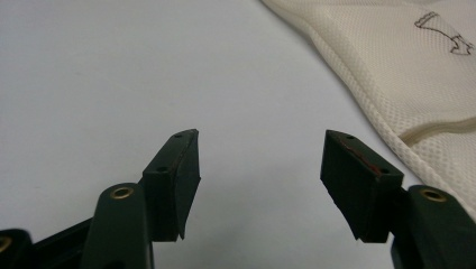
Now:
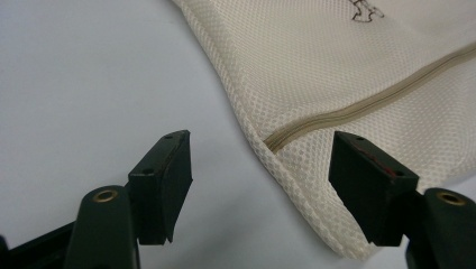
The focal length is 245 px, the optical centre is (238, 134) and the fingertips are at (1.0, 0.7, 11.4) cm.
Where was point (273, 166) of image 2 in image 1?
[410, 156]
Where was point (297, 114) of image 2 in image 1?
[425, 118]
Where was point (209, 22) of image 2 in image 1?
[337, 44]
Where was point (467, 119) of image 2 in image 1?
out of view
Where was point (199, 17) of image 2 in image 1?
[326, 39]
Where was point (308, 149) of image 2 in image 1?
[443, 145]
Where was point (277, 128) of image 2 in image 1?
[411, 127]
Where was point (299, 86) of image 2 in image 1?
[420, 99]
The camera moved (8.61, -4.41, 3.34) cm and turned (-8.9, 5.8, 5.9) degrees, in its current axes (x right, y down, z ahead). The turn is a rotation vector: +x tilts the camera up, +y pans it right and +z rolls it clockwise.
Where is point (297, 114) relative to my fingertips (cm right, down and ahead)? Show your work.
Match in image 1: (425, 118)
Lens distortion: small
Corrected for the turn = (425, 118) rotated by (8.9, -5.8, -5.9) degrees = (388, 64)
Shift in x = 388 - 297 = 91 px
Pixels from centre = 388 - 238 = 150 px
Depth = (focal length * move right - pixels from centre * move ahead) / shift = (245 * 8.61 - 150 * 3.34) / 91 = (2109.45 - 501) / 91 = 1608.45 / 91 = 17.7 cm
Right of the camera = (x - centre x) * depth / focal length = (297 - 238) * 17.7 / 245 = 4.3 cm
Down from the camera = (y - centre y) * depth / focal length = (114 - 134) * 17.7 / 245 = -1.4 cm
Offset = (right, down, depth) - fingertips = (4.3, -1.4, 17.7) - (1.0, 0.7, 11.4) = (3.3, -2.1, 6.3) cm
Would the fingertips close on that exact spot? no
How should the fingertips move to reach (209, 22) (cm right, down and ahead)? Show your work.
Match in image 1: (337, 44)
Lens distortion: small
Corrected for the turn = (337, 44) rotated by (8.9, -5.8, -5.9) degrees = (303, -7)
Shift in x = 303 - 209 = 94 px
Pixels from centre = 303 - 238 = 65 px
Depth = (focal length * move right - pixels from centre * move ahead) / shift = (245 * 8.61 - 65 * 3.34) / 94 = (2109.45 - 217.1) / 94 = 1892.35 / 94 = 20.1 cm
Right of the camera = (x - centre x) * depth / focal length = (209 - 238) * 20.1 / 245 = -2.4 cm
Down from the camera = (y - centre y) * depth / focal length = (22 - 134) * 20.1 / 245 = -9.2 cm
Offset = (right, down, depth) - fingertips = (-2.4, -9.2, 20.1) - (1.0, 0.7, 11.4) = (-3.4, -9.9, 8.7) cm
Would the fingertips close on that exact spot? no
